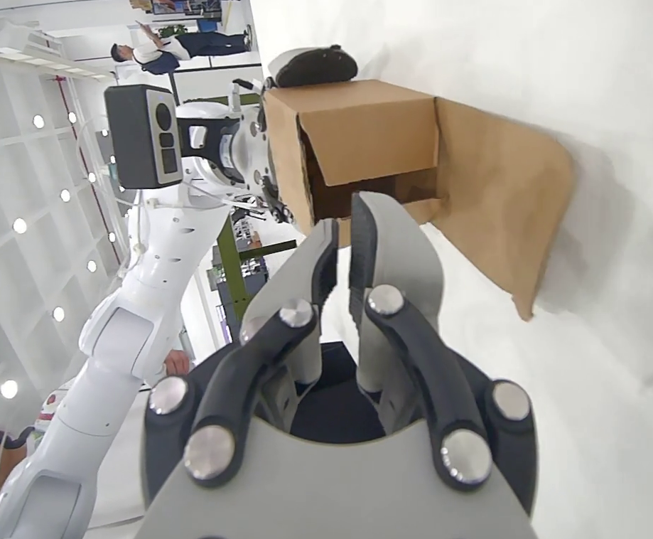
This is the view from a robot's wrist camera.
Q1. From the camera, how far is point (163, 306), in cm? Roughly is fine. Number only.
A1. 46

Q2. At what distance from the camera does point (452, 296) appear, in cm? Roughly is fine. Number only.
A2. 22

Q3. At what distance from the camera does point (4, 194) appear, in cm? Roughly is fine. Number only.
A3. 474

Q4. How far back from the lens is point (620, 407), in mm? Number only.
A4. 126

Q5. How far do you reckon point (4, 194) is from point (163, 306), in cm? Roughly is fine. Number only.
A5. 622

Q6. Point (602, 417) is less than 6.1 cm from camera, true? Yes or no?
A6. no

